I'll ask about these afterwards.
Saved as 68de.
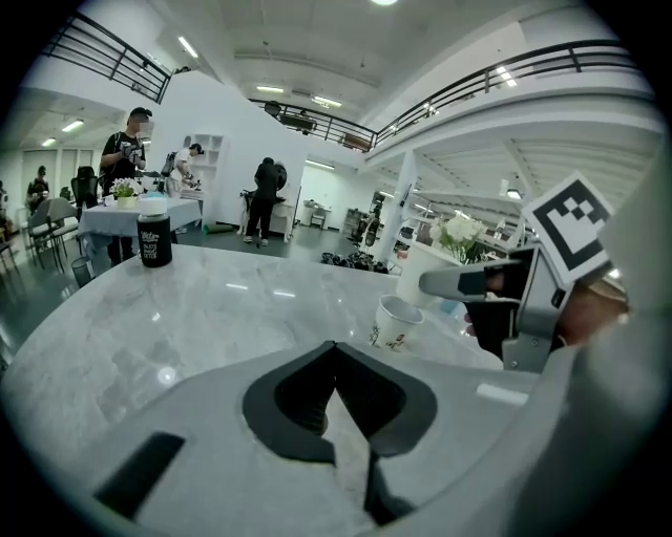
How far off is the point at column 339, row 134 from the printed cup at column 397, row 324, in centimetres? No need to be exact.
Roughly 573 cm
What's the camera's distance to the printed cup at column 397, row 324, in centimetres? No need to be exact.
Roughly 21 cm
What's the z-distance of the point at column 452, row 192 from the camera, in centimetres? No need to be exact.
Roughly 167 cm
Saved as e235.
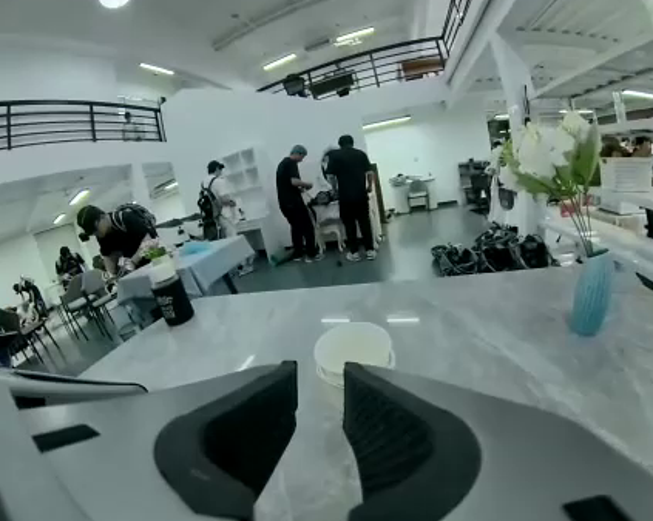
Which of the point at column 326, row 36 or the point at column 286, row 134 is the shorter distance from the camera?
The point at column 286, row 134
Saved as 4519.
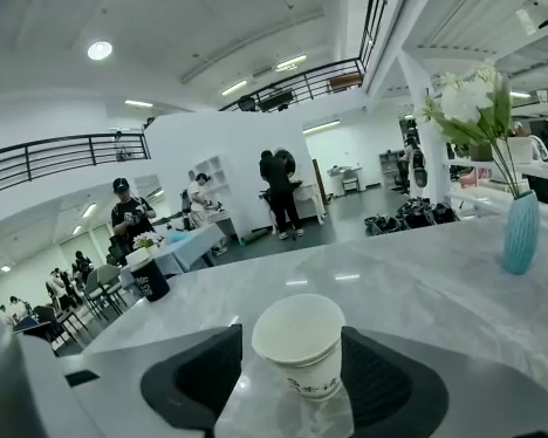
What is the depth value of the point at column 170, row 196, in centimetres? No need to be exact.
Roughly 419 cm
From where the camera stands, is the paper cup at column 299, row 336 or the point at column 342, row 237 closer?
The paper cup at column 299, row 336
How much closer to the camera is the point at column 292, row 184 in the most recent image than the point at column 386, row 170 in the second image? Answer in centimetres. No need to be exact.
212 cm
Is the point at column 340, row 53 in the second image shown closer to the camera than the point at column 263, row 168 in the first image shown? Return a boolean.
False
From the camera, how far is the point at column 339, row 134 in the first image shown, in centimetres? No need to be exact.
Roughly 415 cm
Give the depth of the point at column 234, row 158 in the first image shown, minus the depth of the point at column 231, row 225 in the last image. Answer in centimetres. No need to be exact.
-130 cm
